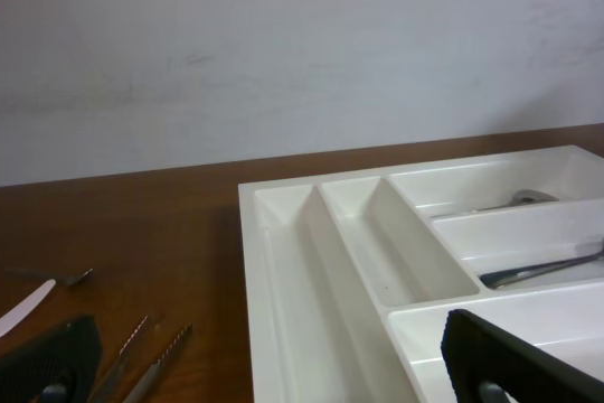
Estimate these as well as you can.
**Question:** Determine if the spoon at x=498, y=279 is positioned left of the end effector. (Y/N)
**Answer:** N

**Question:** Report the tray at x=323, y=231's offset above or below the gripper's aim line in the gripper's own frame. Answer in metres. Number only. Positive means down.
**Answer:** 0.128

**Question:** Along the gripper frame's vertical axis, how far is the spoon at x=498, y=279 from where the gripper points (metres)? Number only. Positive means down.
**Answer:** 0.141

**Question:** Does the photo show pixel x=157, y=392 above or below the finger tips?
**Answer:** below

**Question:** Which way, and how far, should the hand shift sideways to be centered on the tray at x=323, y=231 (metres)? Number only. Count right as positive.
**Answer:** 0.053

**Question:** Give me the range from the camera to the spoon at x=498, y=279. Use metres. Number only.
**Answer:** 0.338

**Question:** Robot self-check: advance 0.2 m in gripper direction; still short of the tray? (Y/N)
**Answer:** Y

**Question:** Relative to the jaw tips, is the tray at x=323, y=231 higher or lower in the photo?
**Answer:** higher

